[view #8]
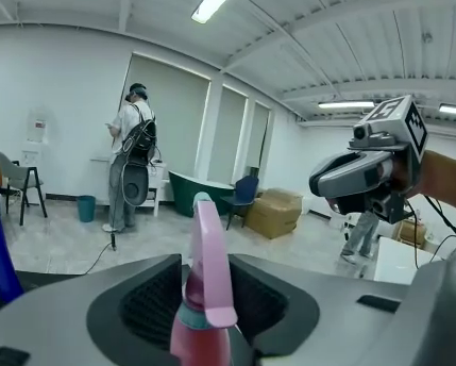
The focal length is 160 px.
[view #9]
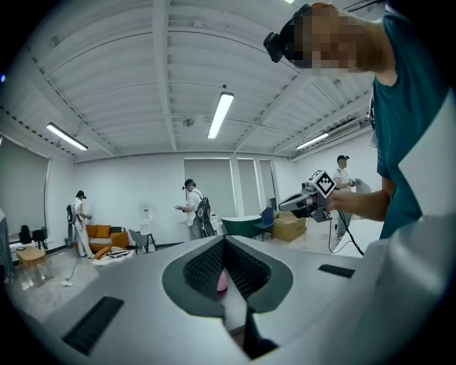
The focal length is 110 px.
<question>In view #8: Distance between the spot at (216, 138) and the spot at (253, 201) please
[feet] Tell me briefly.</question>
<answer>Around 5.4 ft.</answer>
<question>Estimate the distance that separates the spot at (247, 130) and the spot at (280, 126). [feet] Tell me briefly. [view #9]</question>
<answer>My estimate is 3.3 ft.</answer>
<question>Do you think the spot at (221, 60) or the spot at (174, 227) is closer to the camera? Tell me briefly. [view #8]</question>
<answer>The spot at (174, 227) is closer to the camera.</answer>
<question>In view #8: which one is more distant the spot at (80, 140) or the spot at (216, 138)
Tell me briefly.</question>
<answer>That's the spot at (216, 138).</answer>
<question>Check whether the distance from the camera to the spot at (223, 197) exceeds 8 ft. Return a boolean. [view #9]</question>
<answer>true</answer>
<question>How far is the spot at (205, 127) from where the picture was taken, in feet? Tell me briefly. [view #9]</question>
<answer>That's 8.3 ft.</answer>
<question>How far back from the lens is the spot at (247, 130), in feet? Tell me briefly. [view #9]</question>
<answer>9.4 ft or so.</answer>
